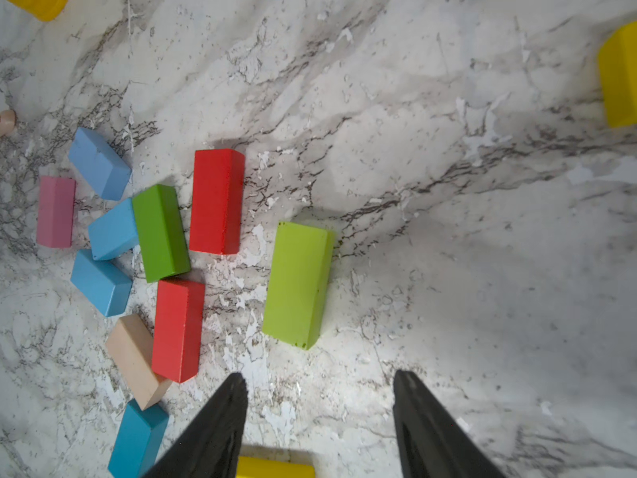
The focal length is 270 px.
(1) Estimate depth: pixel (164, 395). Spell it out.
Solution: twenty centimetres
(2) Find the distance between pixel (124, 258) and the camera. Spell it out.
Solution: twenty-two centimetres
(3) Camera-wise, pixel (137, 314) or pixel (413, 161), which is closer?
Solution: pixel (413, 161)
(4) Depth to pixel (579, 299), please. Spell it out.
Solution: eleven centimetres
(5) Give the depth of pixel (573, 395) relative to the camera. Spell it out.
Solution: eleven centimetres
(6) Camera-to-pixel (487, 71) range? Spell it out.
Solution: twelve centimetres
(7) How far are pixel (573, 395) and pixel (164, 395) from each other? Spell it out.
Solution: twenty-five centimetres
